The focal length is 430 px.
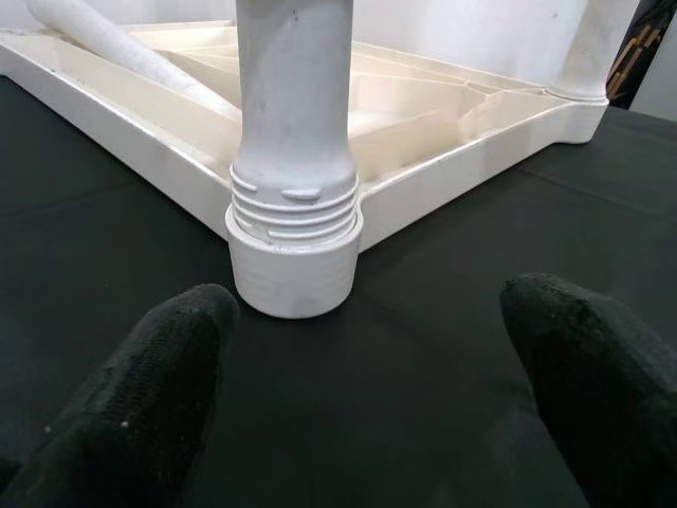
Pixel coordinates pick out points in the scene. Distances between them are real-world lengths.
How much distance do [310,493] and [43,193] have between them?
228mm

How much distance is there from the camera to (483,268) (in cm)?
22.0

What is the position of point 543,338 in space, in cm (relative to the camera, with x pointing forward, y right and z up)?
(8.1, 3.8, -1.6)

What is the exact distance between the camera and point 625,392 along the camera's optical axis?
0.061 metres

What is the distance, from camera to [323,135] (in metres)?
0.138

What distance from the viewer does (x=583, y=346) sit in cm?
7.0

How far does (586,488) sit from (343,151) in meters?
0.114

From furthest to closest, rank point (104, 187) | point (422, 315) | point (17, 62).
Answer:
point (17, 62), point (104, 187), point (422, 315)

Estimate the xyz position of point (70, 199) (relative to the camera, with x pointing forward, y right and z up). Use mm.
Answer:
(240, -154, 30)

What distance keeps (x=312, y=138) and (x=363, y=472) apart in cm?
10.4

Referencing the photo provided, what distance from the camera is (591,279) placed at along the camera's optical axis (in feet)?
0.732

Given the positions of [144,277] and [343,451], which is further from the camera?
[144,277]

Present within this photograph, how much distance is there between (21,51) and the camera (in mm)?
373

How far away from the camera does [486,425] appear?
14.4cm

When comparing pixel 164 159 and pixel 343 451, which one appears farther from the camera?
pixel 164 159

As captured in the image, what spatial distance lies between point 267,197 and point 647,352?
113 millimetres

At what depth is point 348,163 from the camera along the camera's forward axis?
0.497 ft

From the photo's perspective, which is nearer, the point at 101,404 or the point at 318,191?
the point at 101,404

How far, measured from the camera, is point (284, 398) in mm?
146

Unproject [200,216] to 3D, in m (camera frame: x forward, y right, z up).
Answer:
(0.213, -0.071, 0.018)

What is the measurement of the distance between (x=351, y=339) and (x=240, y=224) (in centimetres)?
6.2

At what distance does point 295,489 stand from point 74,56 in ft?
1.362

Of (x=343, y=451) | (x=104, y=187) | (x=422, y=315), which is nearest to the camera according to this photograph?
(x=343, y=451)
